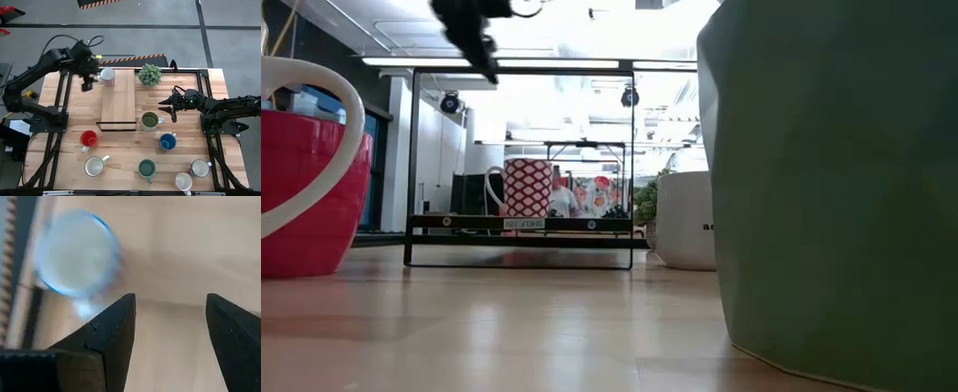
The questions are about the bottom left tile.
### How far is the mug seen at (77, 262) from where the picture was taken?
9.1 in

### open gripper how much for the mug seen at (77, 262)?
3.4 in

